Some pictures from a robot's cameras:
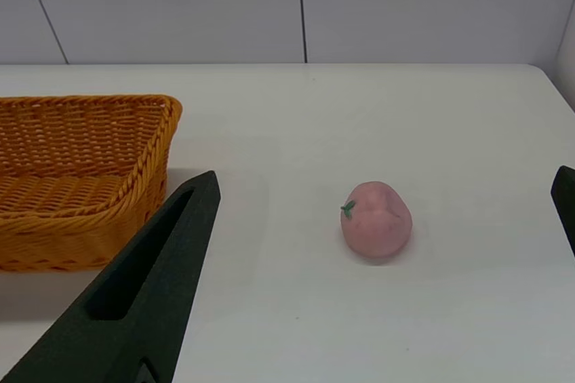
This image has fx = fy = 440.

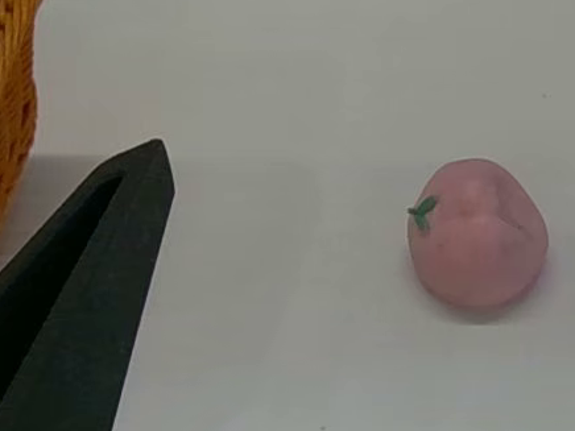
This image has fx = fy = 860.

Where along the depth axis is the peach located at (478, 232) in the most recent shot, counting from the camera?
44.0 centimetres.
